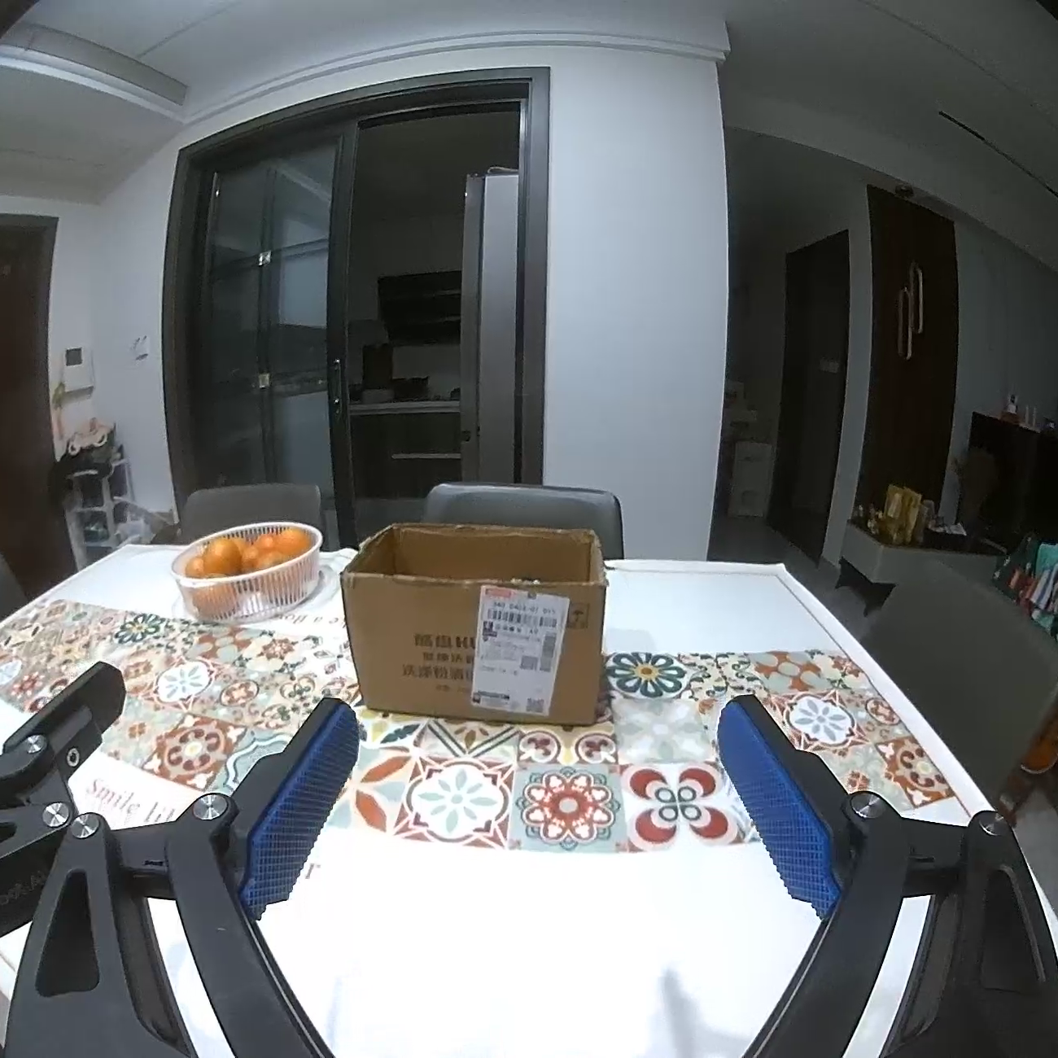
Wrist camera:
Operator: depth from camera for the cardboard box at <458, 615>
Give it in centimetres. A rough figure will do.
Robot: approx. 42 centimetres
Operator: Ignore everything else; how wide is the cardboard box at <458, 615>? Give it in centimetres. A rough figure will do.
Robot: approx. 23 centimetres
